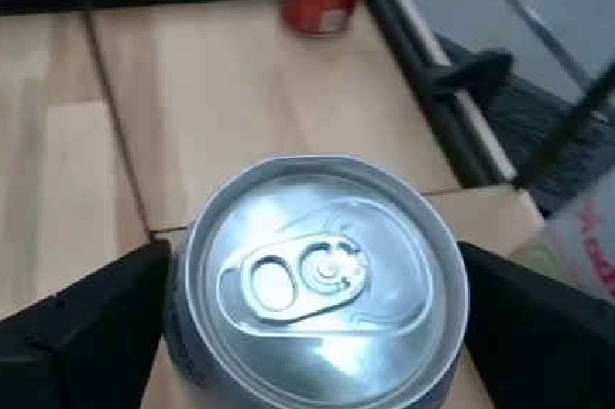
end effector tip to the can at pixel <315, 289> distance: 0.9 in
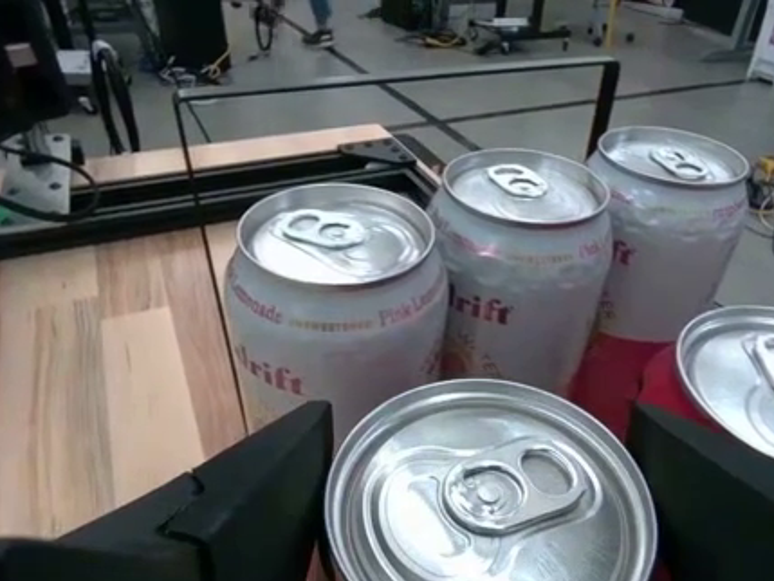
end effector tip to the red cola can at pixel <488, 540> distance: 1.0 in
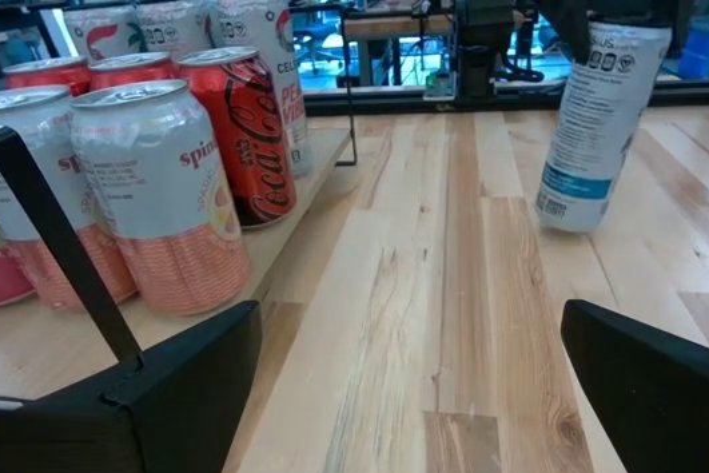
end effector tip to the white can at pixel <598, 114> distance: 11.1 in
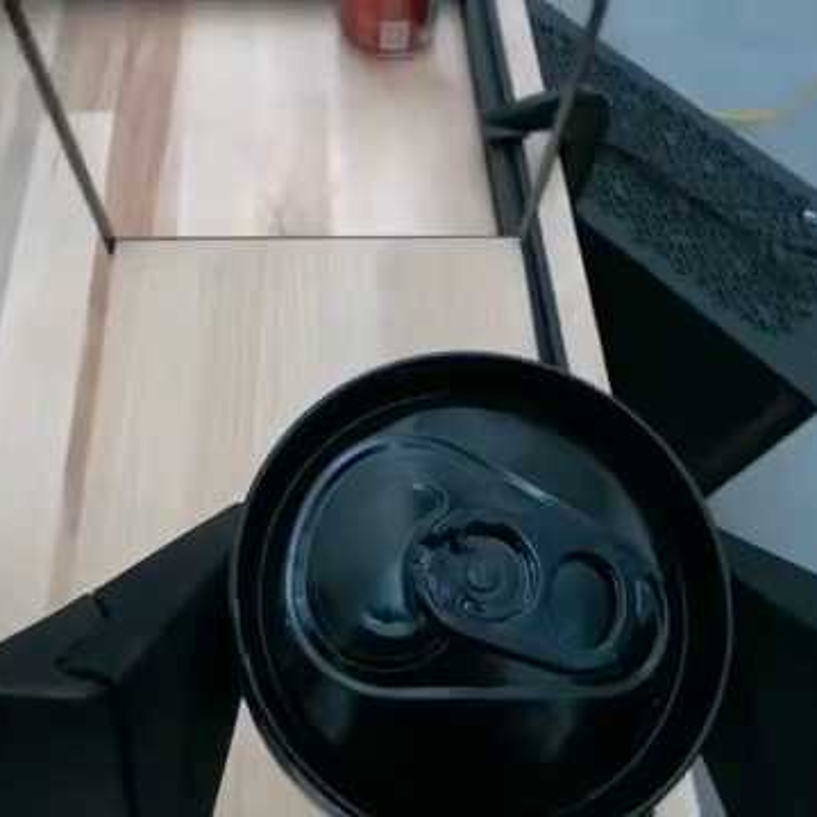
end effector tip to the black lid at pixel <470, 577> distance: 1.5 in
